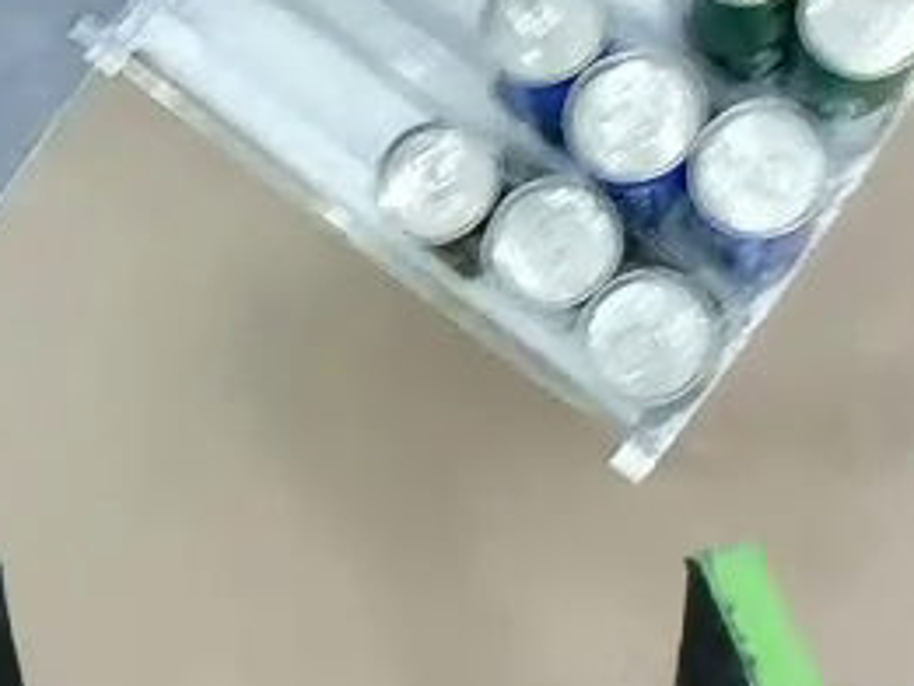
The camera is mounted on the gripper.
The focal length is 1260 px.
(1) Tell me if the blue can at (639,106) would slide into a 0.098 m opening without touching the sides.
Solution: yes
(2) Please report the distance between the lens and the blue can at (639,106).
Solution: approximately 0.472 m
